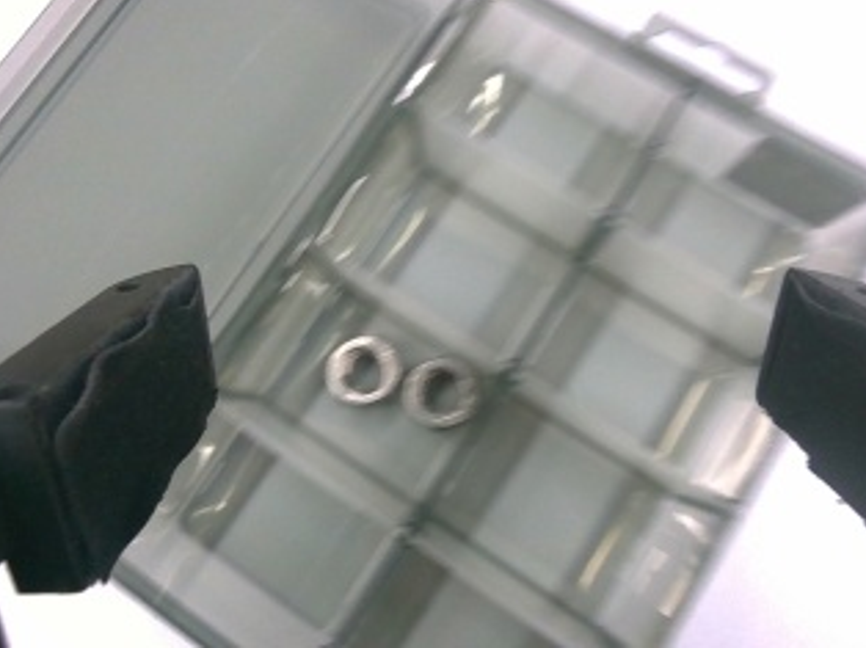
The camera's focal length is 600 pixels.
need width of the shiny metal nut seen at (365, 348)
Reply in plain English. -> That'd be about 24 millimetres.
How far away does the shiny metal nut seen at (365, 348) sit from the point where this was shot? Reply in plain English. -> It's roughly 189 millimetres from the lens.
